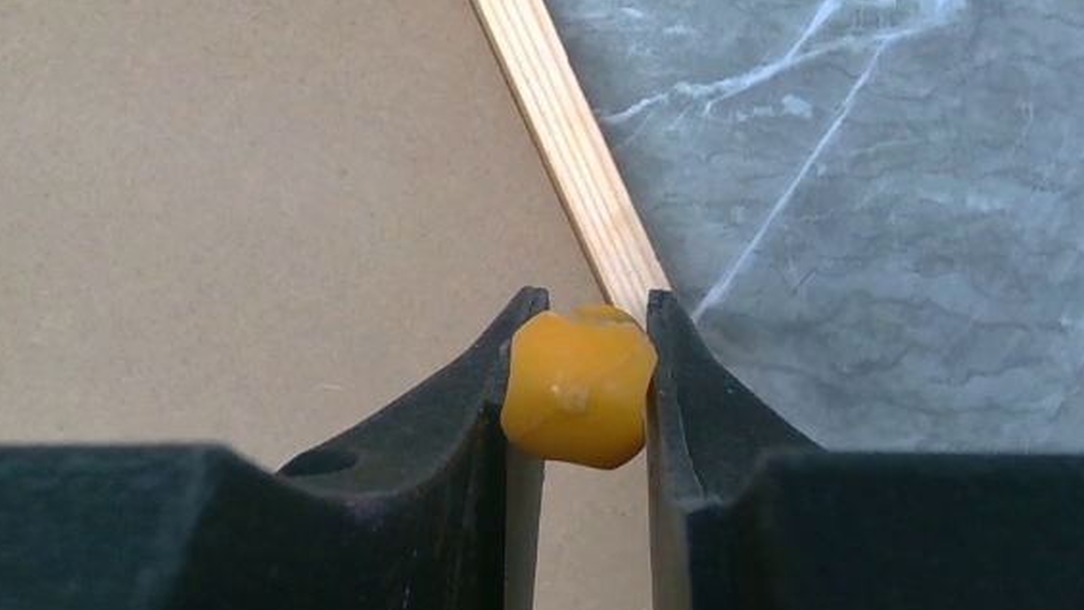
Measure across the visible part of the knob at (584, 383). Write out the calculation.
Real size ≈ 1.6 cm
Edges: (509, 372), (647, 394)
Apparent size = sqrt((647 - 509)^2 + (394 - 372)^2) = 140 px
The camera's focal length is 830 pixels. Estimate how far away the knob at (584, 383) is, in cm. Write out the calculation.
Depth = focal length * real size / apparent size = 830 * 1.6 / 140 = 9.5 cm
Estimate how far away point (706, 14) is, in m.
0.229
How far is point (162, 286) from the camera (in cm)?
20.3
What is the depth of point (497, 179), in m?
0.212
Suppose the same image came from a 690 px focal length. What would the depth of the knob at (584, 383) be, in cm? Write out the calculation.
Depth = focal length * real size / apparent size = 690 * 1.6 / 140 = 7.9 cm
